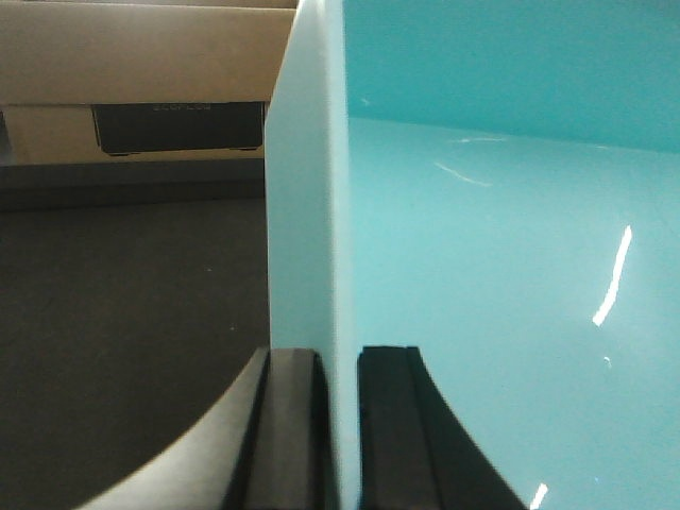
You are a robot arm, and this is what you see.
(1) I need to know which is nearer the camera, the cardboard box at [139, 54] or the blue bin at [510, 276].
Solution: The blue bin.
